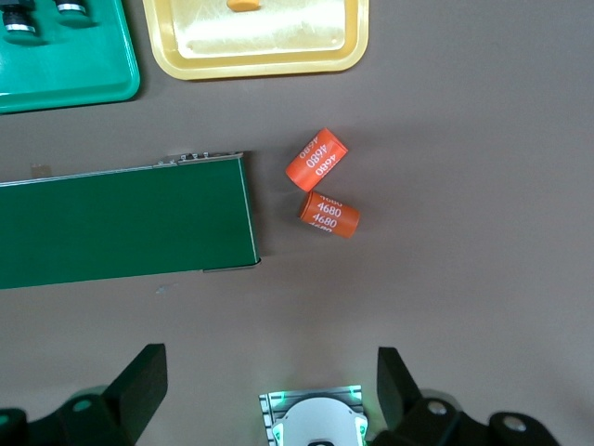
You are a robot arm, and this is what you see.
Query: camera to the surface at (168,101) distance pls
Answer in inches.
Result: 19.2 inches
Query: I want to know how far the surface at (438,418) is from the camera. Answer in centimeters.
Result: 9.9 centimeters
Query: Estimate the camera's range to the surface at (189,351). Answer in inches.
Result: 25.6 inches
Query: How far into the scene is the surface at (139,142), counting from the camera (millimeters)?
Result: 508 millimeters
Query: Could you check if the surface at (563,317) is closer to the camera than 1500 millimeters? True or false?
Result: true
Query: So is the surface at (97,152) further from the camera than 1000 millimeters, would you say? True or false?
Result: false
